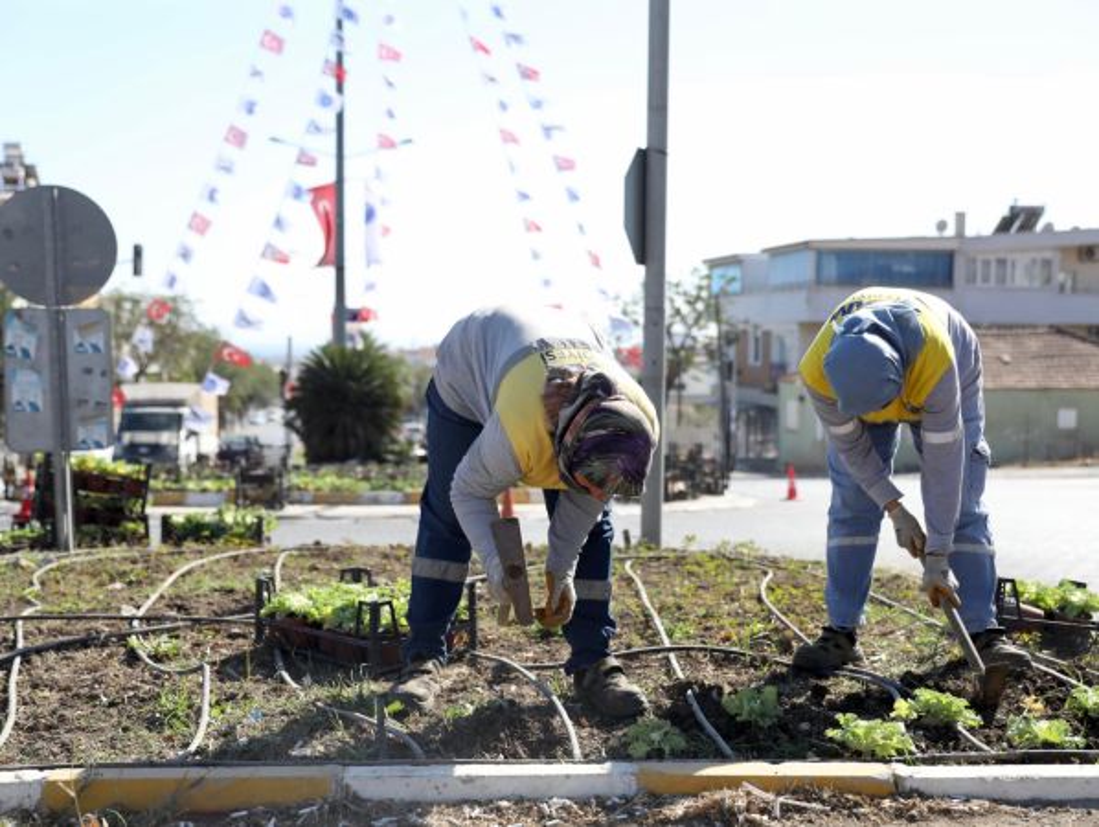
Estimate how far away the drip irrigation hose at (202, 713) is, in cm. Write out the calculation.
Opposite edges: (210, 665), (185, 758)
Physical span ≈ 33.8 cm
Span in the image = sqrt((210 - 185)^2 + (758 - 665)^2) = 96 px
Focal length ≈ 1200 px
Depth = focal length * physical span / span in the image = 1200 * 33.8 / 96 = 422.5 cm
